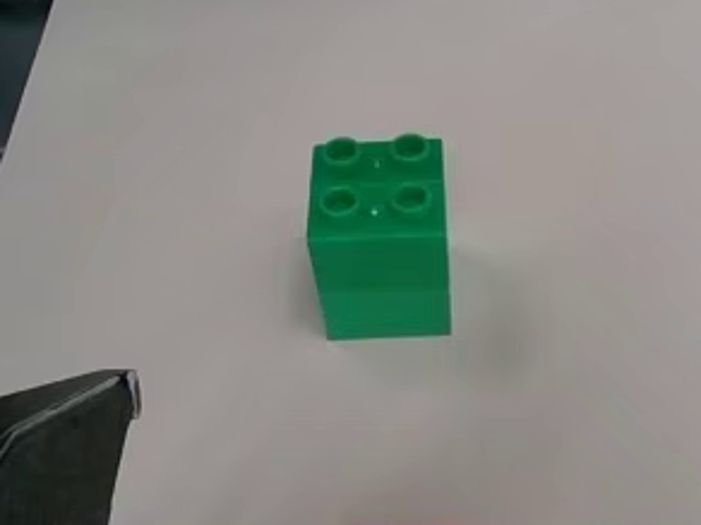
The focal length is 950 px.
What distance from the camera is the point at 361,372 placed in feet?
0.713

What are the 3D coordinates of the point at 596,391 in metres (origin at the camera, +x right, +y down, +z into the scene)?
(0.055, 0.029, 0.208)

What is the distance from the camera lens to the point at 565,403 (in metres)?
0.207

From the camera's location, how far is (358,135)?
0.882 ft

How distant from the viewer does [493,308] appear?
22.6 cm

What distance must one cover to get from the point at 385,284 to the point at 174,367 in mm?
56

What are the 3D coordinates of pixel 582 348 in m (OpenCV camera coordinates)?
(0.054, 0.020, 0.217)

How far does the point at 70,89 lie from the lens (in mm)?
297

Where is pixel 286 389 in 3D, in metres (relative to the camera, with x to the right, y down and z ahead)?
(-0.014, 0.029, 0.216)

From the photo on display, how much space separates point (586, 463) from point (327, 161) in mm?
84

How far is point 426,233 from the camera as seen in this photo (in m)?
0.190

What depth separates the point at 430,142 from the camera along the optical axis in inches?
8.00

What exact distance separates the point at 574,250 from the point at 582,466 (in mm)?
61

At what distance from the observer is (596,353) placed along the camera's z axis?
0.215 m

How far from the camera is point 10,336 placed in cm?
23.1

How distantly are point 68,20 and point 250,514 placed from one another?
197 mm

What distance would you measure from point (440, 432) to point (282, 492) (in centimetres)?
3.6
